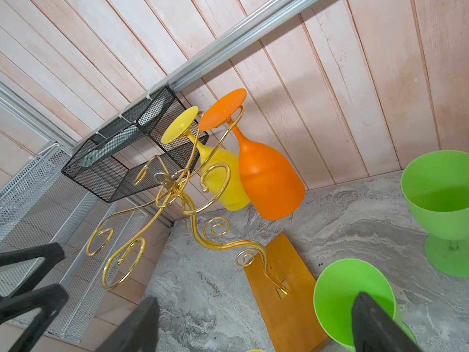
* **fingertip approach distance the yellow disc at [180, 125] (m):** 0.306
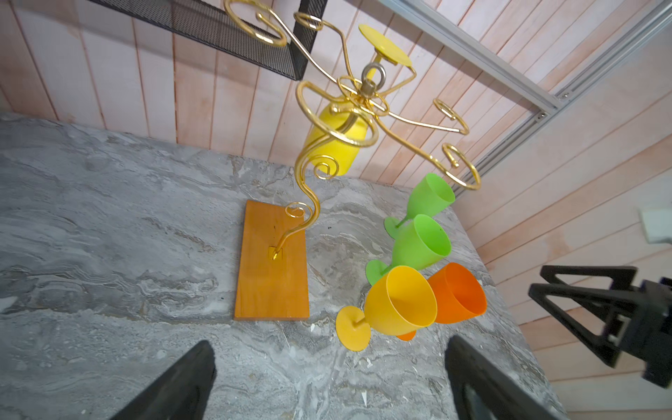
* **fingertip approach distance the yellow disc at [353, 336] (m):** 0.221
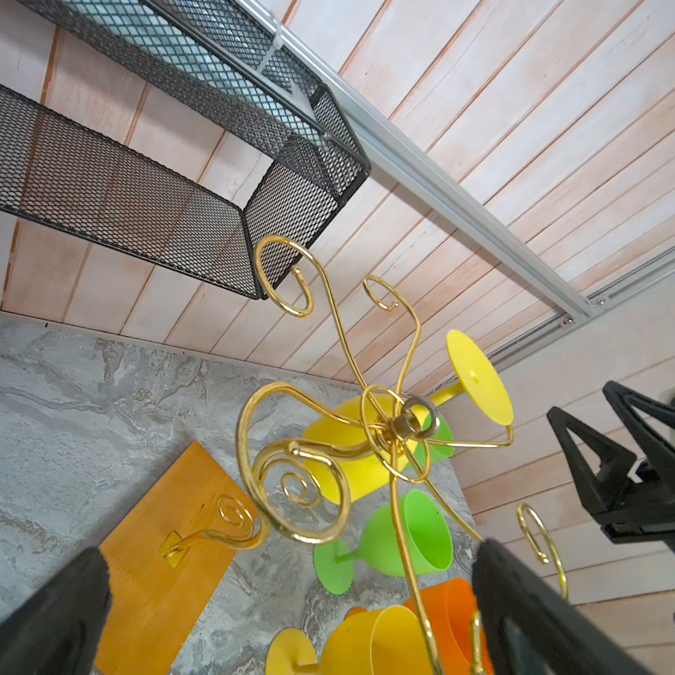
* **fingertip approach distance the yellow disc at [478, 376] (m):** 0.178
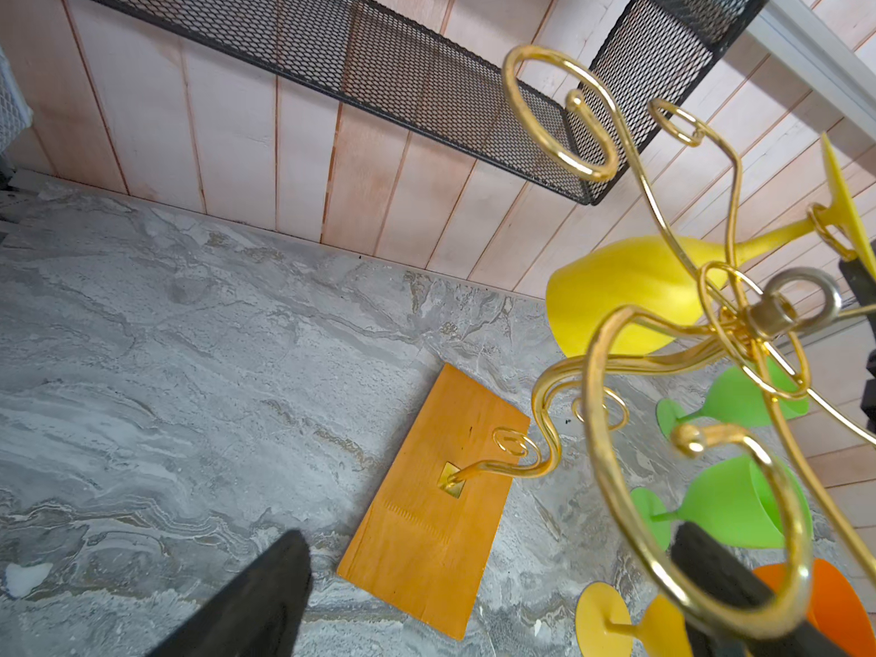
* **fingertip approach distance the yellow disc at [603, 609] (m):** 0.163
